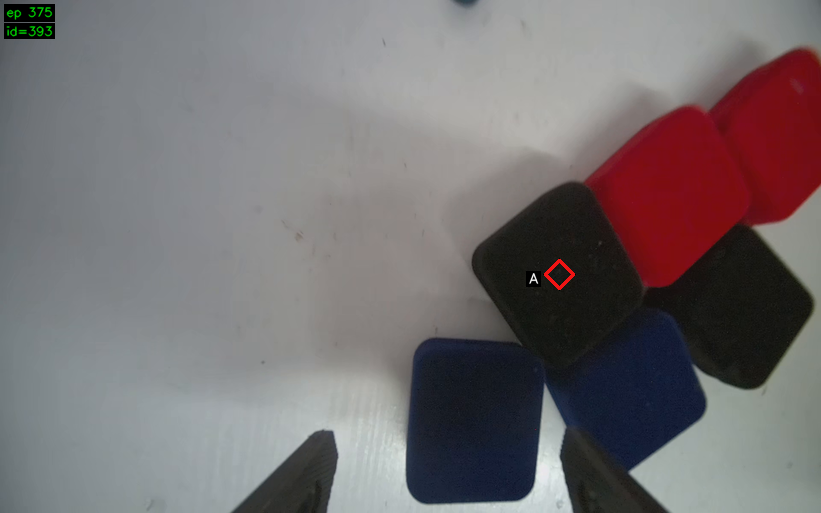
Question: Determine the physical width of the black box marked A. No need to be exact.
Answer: 6 centimeters.

